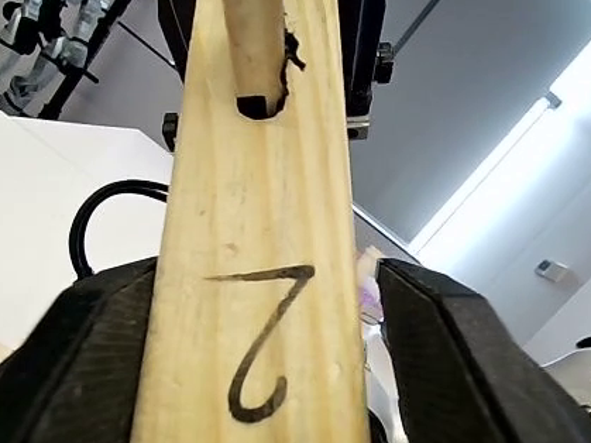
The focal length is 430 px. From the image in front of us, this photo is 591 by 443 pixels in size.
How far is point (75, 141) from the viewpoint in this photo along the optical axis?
2.959 ft

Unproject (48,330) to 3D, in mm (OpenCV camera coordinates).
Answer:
(-37, 16, 63)

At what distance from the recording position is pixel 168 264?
0.083 m

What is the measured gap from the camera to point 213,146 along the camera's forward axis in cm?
9.5

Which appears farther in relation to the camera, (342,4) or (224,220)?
(342,4)

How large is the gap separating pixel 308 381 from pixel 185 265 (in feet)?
0.104

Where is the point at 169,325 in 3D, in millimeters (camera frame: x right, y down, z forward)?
(-23, 19, 78)

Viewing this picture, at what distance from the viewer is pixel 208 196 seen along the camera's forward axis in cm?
8.9

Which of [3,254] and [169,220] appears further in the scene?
[3,254]

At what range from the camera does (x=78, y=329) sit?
0.208ft

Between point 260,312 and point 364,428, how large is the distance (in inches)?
1.07

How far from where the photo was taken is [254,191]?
9.0 centimetres

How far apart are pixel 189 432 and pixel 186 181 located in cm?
4.9

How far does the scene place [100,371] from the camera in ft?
0.209

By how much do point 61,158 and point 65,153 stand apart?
35 millimetres

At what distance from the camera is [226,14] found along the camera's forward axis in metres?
0.084

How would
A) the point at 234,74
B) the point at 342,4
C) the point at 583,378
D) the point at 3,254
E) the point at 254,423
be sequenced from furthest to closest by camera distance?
1. the point at 3,254
2. the point at 583,378
3. the point at 342,4
4. the point at 234,74
5. the point at 254,423

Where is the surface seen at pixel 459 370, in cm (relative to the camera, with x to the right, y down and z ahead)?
(2.5, 2.3, 6.7)

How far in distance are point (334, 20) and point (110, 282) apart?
8.9cm

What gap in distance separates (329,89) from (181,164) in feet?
0.138

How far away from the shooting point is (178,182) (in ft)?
0.299

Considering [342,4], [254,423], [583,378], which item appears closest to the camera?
[254,423]

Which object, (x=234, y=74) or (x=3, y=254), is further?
(x=3, y=254)
